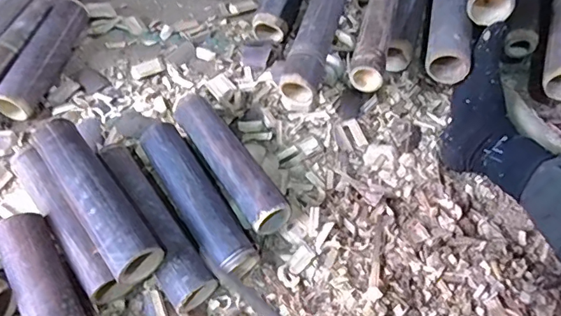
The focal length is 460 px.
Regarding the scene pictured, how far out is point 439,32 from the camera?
738 millimetres

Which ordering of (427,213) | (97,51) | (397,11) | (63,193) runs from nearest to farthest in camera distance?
(63,193) → (427,213) → (397,11) → (97,51)

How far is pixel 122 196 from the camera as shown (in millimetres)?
610

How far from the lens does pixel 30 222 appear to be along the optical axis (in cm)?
59.9

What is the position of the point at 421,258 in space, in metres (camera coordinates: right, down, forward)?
(0.197, 0.140, 0.644)

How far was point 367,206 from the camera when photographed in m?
0.691

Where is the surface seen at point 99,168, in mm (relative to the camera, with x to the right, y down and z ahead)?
(-245, 14, 629)

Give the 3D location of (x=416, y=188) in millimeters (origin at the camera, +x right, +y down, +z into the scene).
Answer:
(210, 47, 711)

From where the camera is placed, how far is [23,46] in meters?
0.815

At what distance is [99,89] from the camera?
82.0cm

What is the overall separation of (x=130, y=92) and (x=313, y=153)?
34.4 cm

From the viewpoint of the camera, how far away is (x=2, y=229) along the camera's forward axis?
0.588 metres

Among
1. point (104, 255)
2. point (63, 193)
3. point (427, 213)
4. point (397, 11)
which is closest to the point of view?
point (104, 255)

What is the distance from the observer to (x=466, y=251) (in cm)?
64.3

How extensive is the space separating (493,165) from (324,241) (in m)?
0.274

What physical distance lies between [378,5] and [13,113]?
0.628 metres

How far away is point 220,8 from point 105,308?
0.629 m

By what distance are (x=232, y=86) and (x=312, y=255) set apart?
34.7 centimetres

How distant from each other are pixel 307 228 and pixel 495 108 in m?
0.347

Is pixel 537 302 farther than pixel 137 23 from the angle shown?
No

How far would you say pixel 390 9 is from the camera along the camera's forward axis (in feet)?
2.524

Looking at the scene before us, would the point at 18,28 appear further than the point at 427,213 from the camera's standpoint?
Yes

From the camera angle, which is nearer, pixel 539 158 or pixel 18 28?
pixel 539 158
